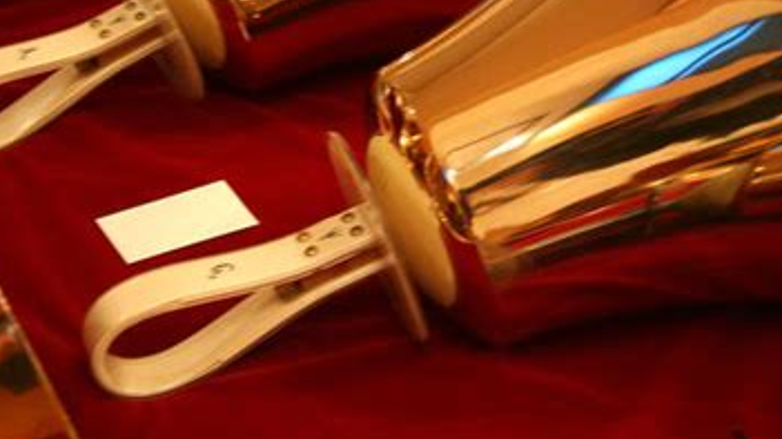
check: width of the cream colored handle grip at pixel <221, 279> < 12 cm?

yep

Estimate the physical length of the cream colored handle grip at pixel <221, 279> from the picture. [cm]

about 16.4 cm

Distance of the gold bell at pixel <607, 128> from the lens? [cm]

about 92.1 cm

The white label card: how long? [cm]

about 8.4 cm

